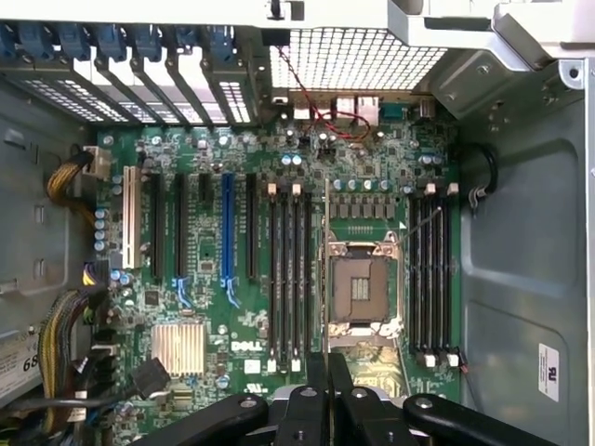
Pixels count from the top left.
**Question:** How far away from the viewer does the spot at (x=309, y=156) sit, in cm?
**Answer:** Roughly 33 centimetres.

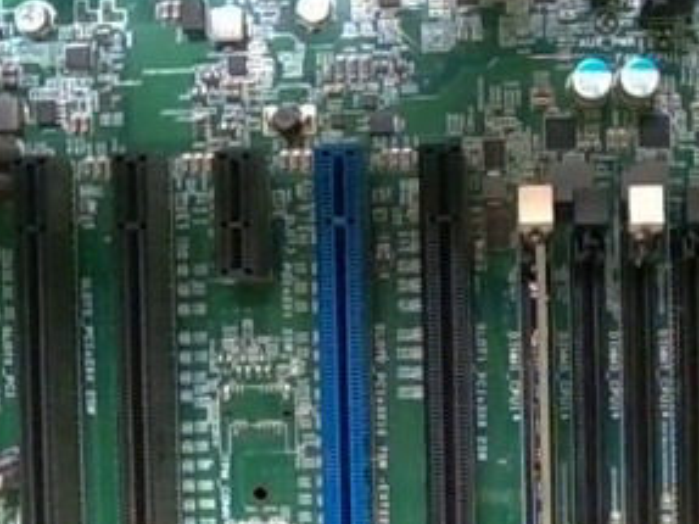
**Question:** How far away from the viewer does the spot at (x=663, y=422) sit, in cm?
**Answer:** Roughly 19 centimetres.

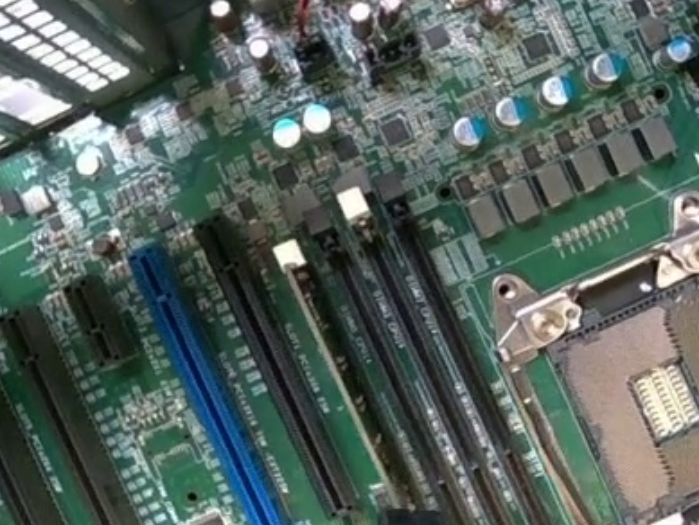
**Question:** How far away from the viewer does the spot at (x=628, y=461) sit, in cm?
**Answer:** Roughly 20 centimetres.

